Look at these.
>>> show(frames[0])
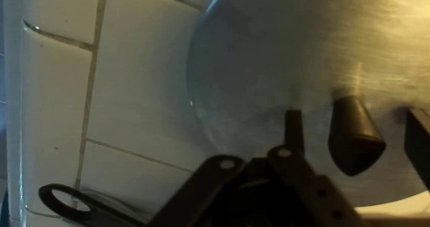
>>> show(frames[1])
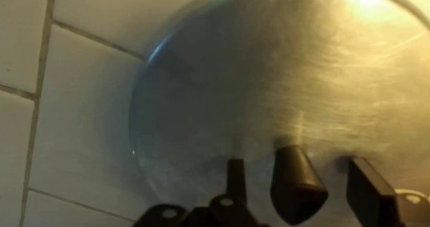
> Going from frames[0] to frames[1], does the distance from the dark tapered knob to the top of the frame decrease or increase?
increase
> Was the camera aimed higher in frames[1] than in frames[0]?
yes
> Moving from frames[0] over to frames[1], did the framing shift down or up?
up
